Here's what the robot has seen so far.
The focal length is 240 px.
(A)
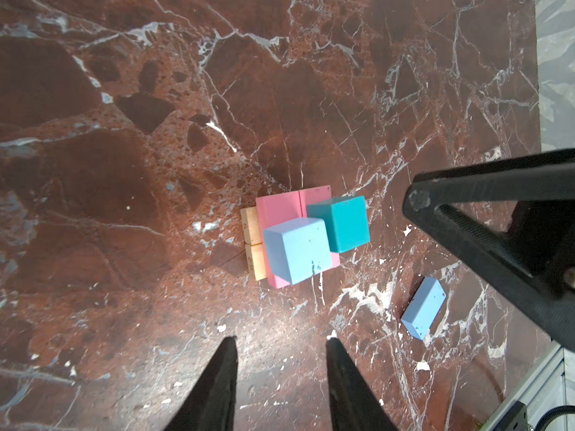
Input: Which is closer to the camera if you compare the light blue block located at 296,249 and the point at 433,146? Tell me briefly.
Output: Going with the light blue block located at 296,249.
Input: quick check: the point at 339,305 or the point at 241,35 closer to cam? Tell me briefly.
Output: The point at 241,35 is in front.
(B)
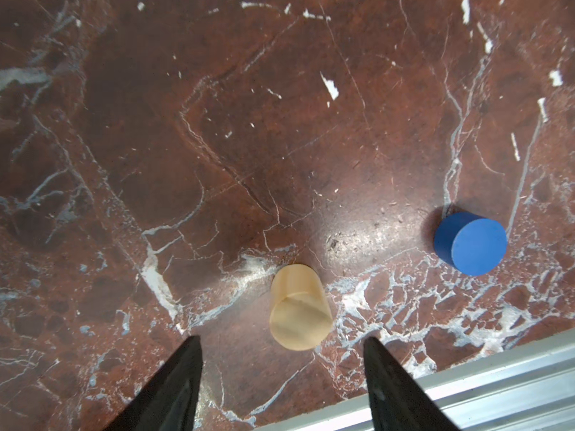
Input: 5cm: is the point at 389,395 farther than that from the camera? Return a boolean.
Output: true
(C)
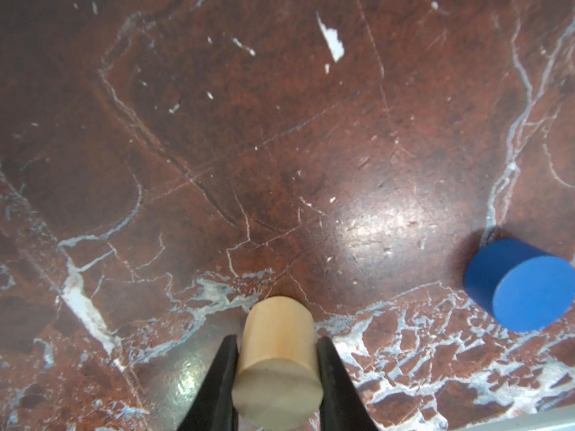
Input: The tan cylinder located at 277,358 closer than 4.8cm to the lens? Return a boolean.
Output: false
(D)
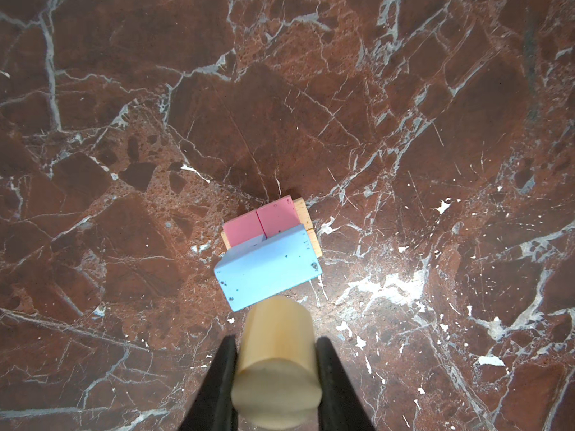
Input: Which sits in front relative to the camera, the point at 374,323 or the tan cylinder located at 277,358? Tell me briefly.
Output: That's the tan cylinder located at 277,358.
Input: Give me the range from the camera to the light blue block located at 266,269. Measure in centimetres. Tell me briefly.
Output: 14.6cm.
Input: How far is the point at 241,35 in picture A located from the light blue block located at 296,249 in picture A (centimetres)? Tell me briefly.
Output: Roughly 15.7cm in a straight line.
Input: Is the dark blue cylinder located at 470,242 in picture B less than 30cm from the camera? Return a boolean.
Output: true
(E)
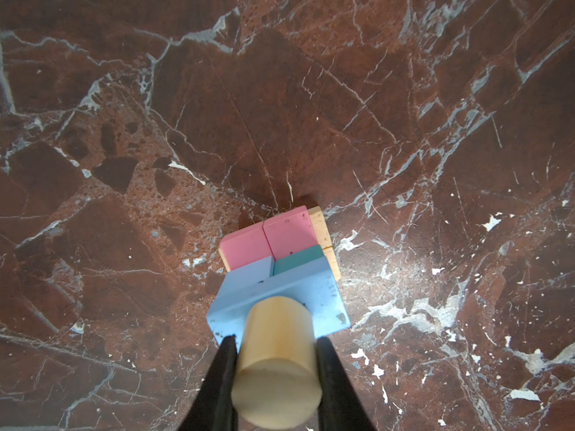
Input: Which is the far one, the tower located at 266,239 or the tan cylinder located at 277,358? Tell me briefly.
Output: The more distant is the tower.
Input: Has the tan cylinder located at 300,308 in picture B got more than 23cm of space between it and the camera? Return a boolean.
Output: false
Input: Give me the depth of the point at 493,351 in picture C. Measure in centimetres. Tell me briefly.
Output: Depth: 11.5cm.
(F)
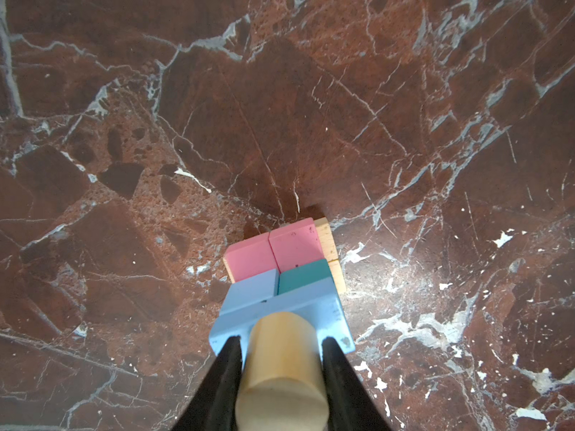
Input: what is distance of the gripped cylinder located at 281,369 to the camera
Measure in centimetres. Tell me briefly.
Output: Looks like 7.7cm.
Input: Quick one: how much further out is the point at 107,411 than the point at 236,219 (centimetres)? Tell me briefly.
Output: Just about 4.3cm.
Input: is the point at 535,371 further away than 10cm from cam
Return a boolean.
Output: true
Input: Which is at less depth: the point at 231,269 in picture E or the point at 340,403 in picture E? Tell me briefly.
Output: The point at 340,403 in picture E is nearer.
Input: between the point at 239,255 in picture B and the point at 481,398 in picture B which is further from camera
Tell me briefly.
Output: The farther one is the point at 481,398 in picture B.
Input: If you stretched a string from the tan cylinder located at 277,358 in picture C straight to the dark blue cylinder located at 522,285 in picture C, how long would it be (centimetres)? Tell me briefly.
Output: About 9.0cm apart.
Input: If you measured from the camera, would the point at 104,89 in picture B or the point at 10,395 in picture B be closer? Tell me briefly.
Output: The point at 104,89 in picture B sits closer.
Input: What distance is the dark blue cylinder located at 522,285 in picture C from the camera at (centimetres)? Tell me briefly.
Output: Looks like 8.8cm.
